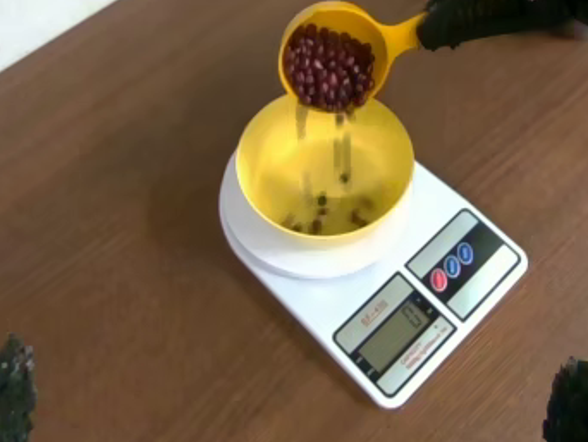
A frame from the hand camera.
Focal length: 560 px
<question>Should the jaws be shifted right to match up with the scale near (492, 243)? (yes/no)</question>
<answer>yes</answer>
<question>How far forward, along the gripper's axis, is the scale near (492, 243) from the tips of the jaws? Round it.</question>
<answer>Approximately 0.28 m.</answer>
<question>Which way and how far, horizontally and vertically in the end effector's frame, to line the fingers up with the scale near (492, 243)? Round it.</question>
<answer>Right by 0.14 m and down by 0.14 m.</answer>
